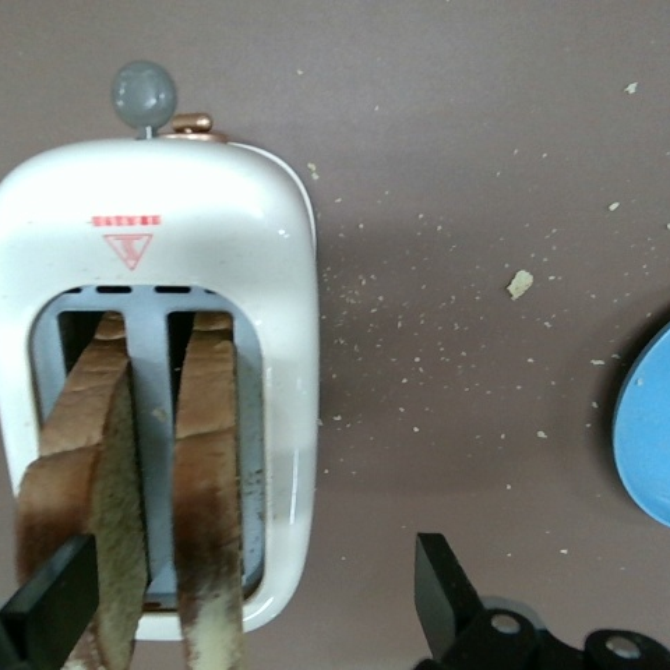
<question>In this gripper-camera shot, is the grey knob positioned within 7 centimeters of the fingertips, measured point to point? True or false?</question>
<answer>false</answer>
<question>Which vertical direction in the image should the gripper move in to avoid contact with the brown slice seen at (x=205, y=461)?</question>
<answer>down</answer>
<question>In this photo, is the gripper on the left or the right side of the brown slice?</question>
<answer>right</answer>
